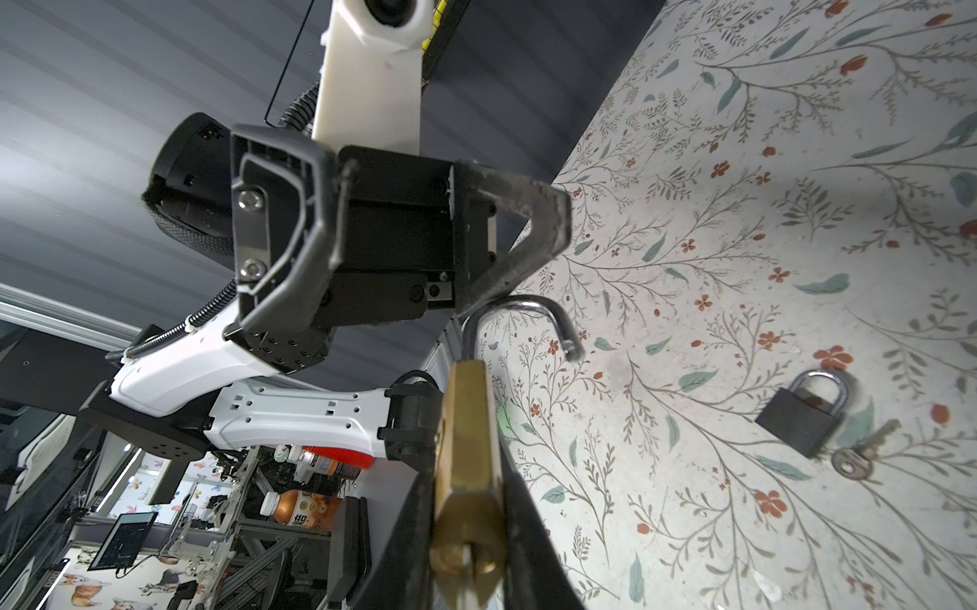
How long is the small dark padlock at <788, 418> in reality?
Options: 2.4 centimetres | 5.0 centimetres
5.0 centimetres

